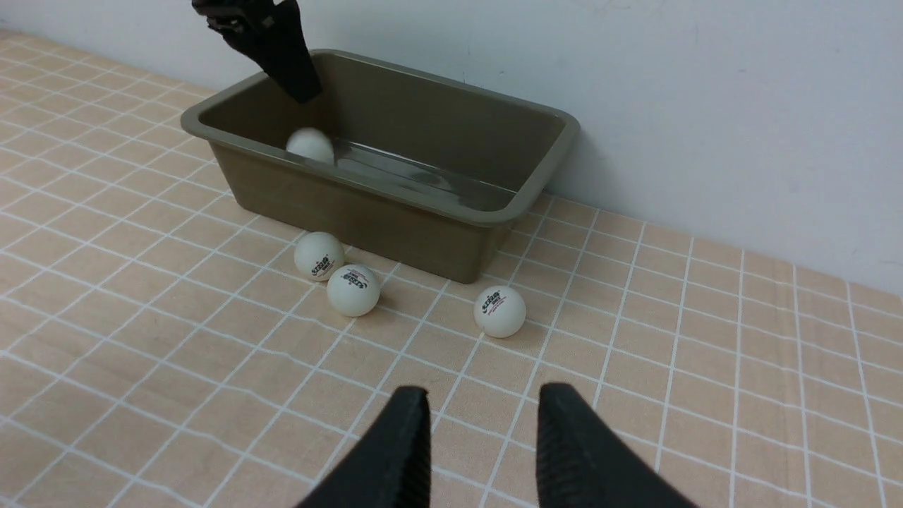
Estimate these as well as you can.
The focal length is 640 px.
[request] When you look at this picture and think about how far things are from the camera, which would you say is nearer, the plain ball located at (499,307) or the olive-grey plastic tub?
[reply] plain ball
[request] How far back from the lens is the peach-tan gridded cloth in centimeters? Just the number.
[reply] 42.9
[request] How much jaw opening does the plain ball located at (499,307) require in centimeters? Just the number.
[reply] 3.9
